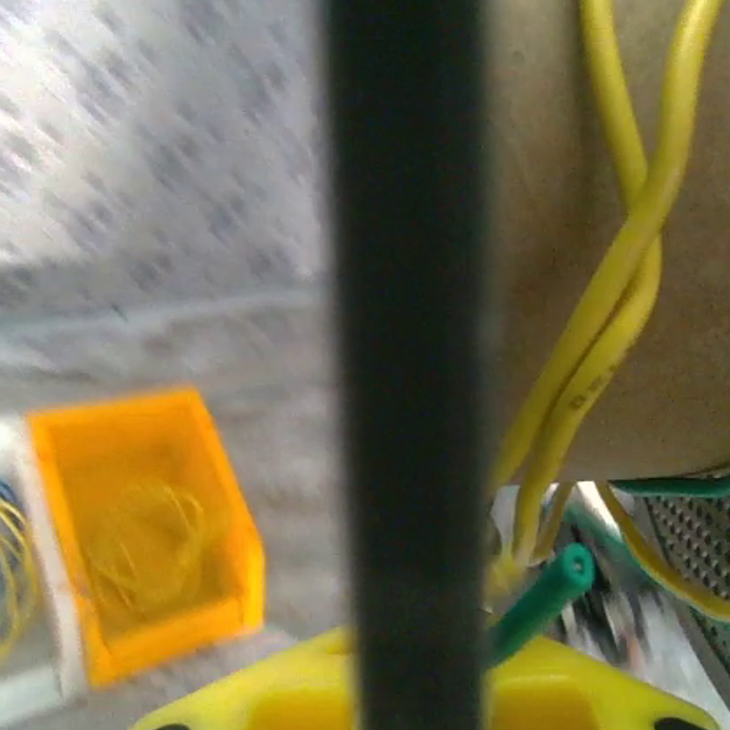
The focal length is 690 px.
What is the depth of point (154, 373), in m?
0.610
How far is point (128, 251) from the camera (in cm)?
59.0
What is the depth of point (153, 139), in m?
0.505
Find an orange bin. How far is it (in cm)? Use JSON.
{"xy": [156, 529], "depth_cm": 52.1}
